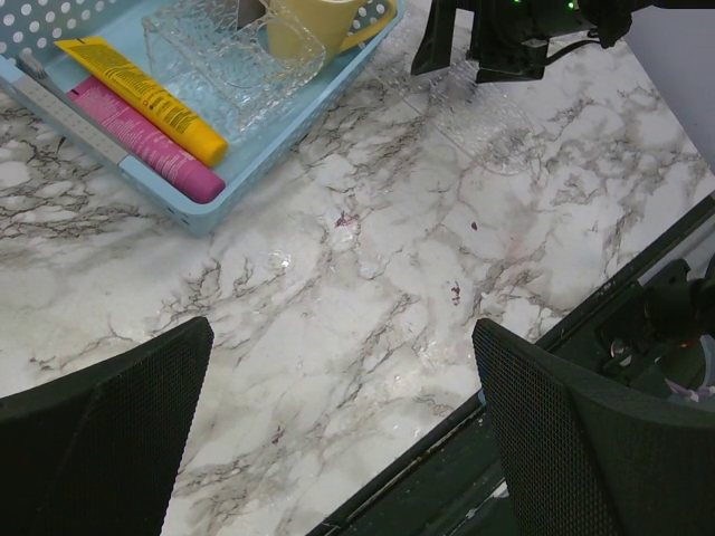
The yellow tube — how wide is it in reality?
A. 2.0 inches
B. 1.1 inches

B

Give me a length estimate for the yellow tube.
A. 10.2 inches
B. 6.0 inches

B

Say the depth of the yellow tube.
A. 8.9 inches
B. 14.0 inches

B

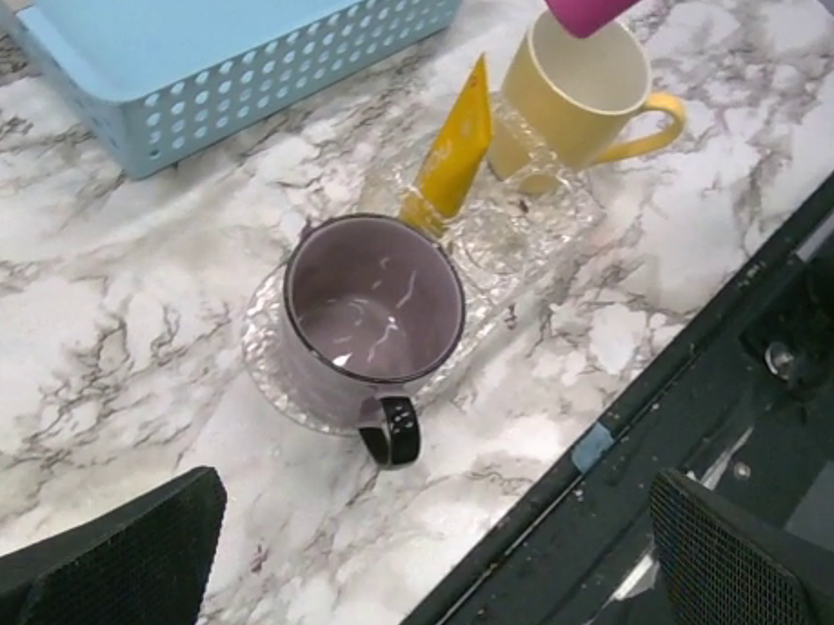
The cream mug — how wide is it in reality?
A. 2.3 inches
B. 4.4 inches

B

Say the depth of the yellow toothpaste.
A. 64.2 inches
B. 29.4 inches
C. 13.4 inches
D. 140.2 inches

C

